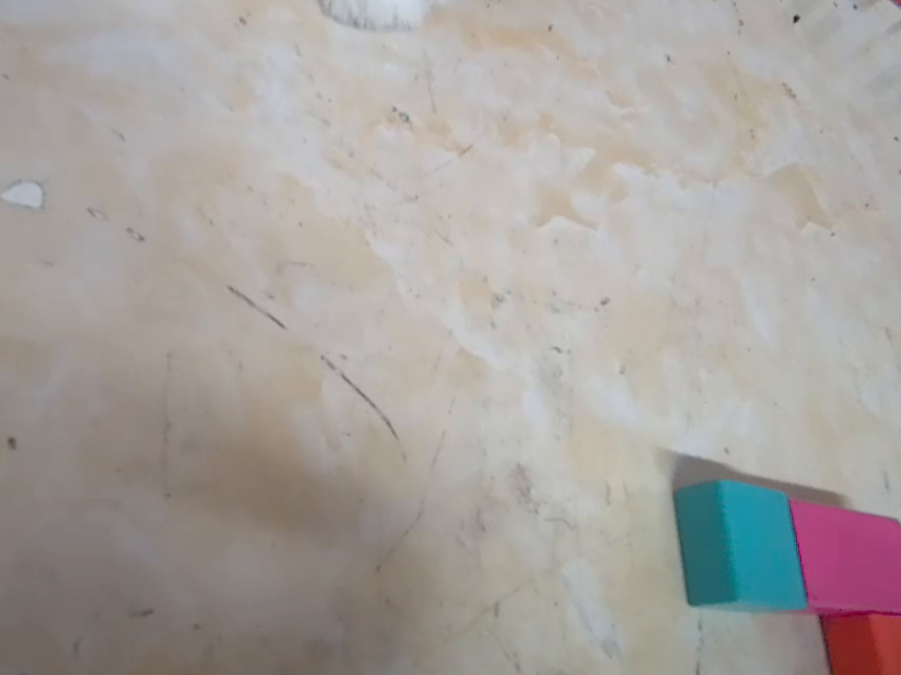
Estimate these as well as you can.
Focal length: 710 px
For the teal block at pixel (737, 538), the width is 3.2 centimeters.
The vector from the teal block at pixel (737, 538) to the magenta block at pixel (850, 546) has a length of 5.4 centimeters.
